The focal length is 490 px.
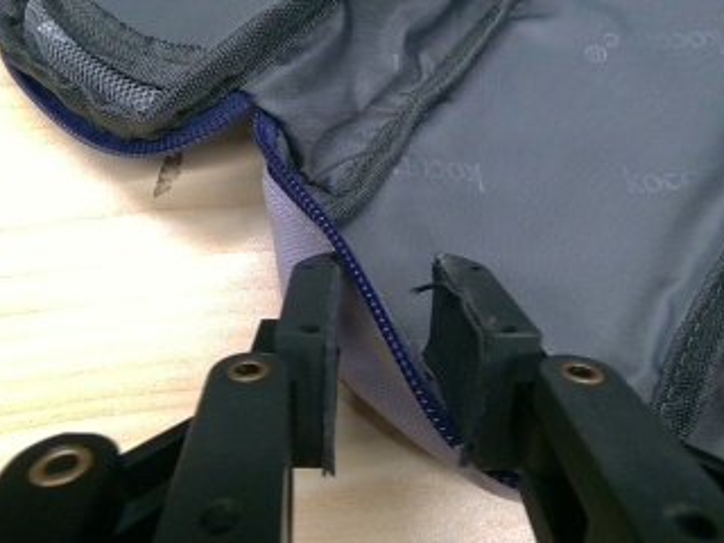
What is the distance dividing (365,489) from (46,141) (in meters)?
0.13

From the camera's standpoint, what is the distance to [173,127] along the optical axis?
13.0cm

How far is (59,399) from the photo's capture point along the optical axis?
11.9 centimetres

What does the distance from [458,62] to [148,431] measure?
0.14 m

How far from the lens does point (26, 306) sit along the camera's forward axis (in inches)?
4.96

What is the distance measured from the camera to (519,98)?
0.537 feet

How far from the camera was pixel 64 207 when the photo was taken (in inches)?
5.35

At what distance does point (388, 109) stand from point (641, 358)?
0.319 feet

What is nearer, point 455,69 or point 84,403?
point 84,403

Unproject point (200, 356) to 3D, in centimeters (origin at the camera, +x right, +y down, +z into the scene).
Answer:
(-4.2, 2.2, 12.5)

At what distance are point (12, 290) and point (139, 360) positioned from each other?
41 mm

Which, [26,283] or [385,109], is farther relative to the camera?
[385,109]

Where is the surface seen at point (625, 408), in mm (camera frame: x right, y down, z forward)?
(34, 18, 64)

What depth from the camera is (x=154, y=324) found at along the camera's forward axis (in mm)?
127

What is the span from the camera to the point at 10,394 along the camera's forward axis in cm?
11.9

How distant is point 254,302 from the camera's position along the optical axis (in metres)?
0.13

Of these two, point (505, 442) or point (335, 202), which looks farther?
point (335, 202)
